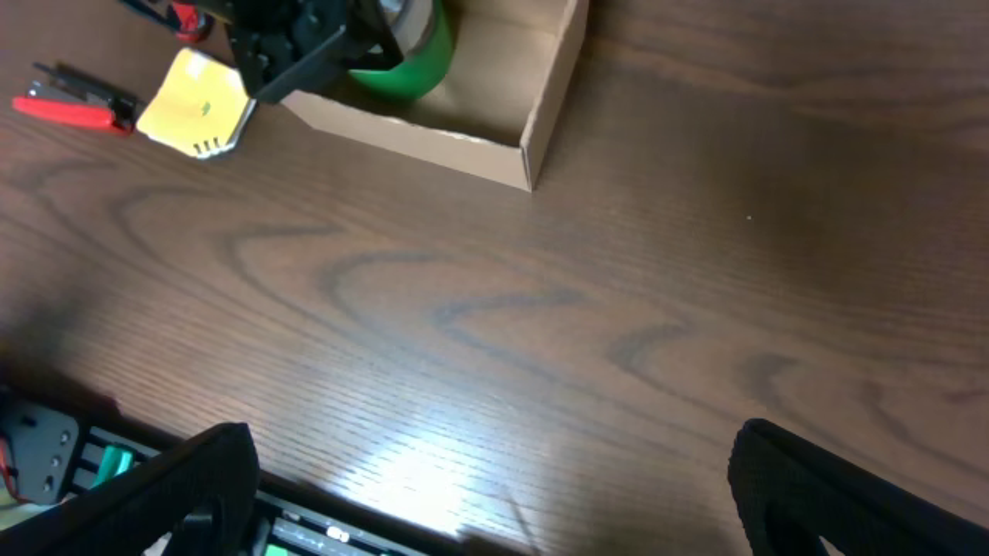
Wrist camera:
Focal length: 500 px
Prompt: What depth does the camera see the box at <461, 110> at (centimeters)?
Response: Approx. 40.2 cm

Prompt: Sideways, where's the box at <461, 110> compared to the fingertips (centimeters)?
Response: Left by 2.6 cm

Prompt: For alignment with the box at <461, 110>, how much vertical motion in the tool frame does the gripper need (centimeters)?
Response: Up by 2.5 cm

